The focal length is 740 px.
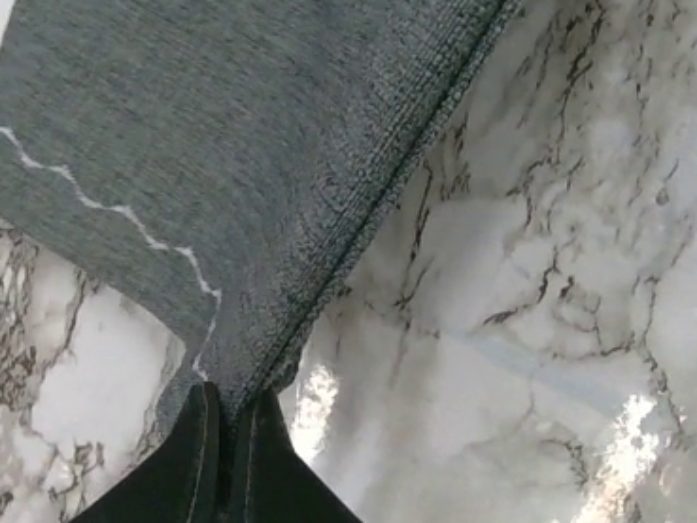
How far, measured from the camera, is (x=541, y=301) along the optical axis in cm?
23.3

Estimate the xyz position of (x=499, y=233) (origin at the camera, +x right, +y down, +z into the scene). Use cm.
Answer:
(4.6, -0.8, 23.4)

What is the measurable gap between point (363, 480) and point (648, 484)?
0.086m

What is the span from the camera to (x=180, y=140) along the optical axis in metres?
0.203

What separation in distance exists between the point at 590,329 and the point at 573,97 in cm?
7.0

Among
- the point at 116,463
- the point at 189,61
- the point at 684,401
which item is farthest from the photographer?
the point at 116,463

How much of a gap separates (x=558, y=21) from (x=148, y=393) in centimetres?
17.6

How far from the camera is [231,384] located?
131 millimetres

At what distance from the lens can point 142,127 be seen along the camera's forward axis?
20.5 centimetres

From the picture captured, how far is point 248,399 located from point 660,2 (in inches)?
6.96

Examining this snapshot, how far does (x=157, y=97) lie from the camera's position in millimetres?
204

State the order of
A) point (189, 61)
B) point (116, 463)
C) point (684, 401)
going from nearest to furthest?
point (189, 61), point (684, 401), point (116, 463)

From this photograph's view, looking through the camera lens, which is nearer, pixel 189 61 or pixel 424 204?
pixel 189 61

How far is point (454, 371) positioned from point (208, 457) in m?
0.145

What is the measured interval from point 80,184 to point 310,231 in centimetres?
10.5

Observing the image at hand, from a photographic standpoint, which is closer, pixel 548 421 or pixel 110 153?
pixel 110 153

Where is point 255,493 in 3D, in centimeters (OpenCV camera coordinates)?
(-1.1, 2.8, 8.8)

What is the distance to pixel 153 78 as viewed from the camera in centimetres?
20.4

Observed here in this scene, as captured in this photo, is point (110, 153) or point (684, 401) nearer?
point (110, 153)

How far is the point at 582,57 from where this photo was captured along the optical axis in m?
0.231

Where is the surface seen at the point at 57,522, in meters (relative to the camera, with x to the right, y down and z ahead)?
(-0.105, 0.094, 0.253)

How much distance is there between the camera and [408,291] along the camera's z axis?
23.8 centimetres

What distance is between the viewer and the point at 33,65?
0.207 meters
